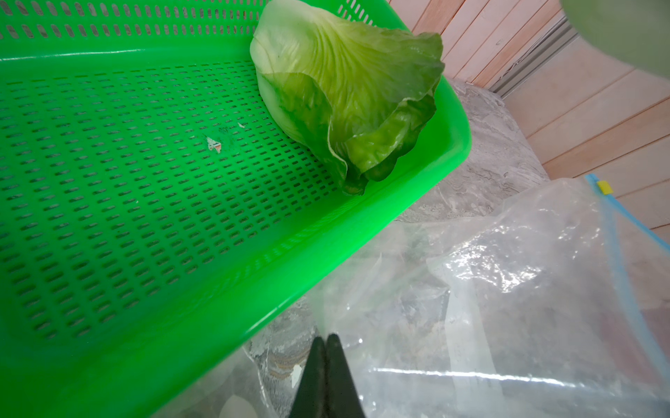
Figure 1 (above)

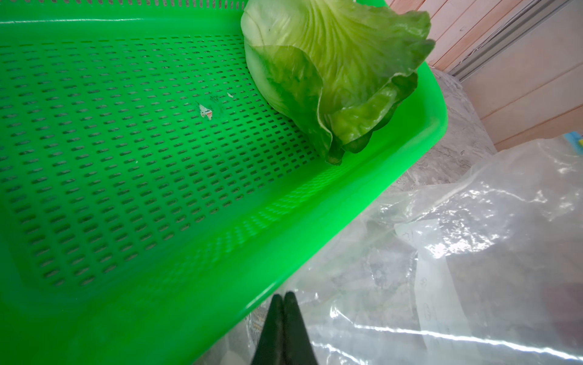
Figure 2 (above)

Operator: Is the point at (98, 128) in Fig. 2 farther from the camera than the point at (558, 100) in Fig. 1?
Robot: No
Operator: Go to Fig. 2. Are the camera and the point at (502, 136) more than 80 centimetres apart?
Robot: No
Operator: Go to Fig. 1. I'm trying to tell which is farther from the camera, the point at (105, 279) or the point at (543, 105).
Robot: point at (543, 105)
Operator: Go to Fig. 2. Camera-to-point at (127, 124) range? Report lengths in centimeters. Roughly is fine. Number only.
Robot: 16
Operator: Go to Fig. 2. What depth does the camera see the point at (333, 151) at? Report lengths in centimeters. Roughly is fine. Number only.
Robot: 18
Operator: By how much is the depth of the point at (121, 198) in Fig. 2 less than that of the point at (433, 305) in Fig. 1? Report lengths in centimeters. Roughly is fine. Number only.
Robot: 10
